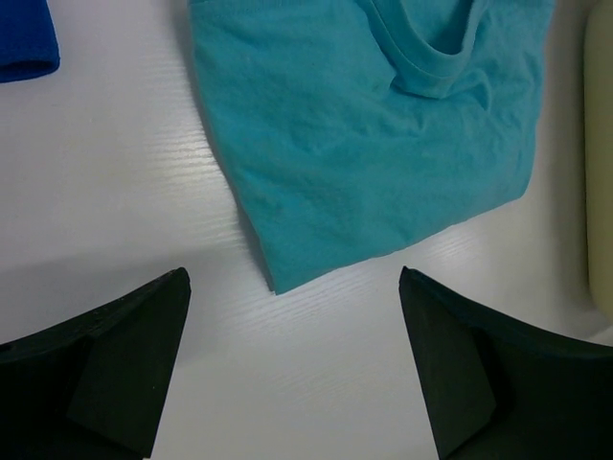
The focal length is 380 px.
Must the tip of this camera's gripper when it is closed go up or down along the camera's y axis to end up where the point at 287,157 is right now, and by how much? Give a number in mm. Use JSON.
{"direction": "up", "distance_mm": 62}

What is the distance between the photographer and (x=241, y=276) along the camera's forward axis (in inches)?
9.35

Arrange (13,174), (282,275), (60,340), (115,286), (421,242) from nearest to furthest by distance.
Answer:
1. (60,340)
2. (13,174)
3. (115,286)
4. (282,275)
5. (421,242)

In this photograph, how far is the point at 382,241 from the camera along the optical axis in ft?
0.839

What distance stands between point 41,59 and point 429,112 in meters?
0.235

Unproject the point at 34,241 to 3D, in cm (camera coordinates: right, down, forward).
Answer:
(-13.6, 0.6, 18.3)

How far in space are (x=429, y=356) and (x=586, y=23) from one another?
16.99 inches

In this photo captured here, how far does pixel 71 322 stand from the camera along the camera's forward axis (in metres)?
0.093

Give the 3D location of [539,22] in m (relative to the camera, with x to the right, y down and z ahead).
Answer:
(0.179, -0.162, 0.290)

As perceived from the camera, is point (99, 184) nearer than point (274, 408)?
Yes

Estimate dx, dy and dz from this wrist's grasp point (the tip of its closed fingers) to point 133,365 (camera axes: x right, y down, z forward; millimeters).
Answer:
(-42, 19, -46)

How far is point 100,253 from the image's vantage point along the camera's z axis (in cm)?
19.7

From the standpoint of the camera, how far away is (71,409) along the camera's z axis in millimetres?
76

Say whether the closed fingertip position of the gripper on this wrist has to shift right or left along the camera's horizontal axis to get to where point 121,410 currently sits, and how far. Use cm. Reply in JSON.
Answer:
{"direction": "left", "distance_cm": 4.2}

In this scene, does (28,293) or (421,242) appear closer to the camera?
(28,293)

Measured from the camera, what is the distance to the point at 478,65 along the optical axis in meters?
0.283

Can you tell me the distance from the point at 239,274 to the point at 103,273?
76 mm

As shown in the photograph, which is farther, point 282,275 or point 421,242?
point 421,242

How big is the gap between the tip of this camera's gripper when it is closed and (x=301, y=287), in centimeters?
11.3

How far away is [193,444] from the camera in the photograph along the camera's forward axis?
0.238m

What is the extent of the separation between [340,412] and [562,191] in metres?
0.326

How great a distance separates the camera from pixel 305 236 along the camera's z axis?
0.763 ft

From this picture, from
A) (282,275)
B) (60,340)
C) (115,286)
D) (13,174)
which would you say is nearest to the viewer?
(60,340)

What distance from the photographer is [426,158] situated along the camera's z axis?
0.881 feet

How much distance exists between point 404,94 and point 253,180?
133 mm

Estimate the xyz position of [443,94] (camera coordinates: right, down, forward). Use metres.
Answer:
(0.099, -0.100, 0.275)

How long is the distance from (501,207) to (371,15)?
218 mm
